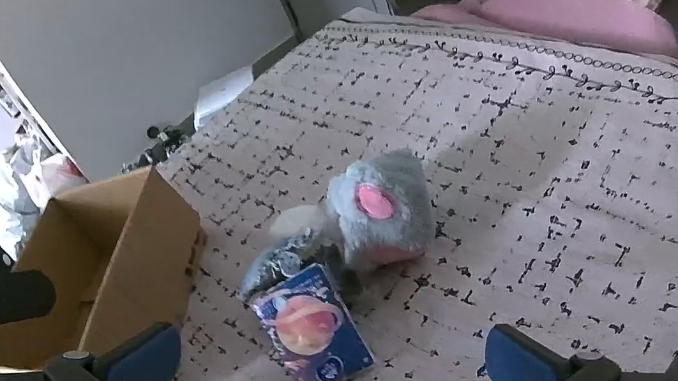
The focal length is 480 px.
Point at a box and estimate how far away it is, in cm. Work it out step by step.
Position in the image: (305, 319)
Opposite edges: (277, 350), (348, 312)
Size in the image = sqrt((348 - 277)**2 + (350 - 312)**2) = 81 px
Real size ~ 5.1 cm
Distance = focal length * real size / size in the image = 480 * 5.1 / 81 = 30.2 cm
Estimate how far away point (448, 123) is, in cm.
43.1
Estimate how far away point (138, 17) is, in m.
1.312
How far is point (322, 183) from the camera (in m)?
0.450
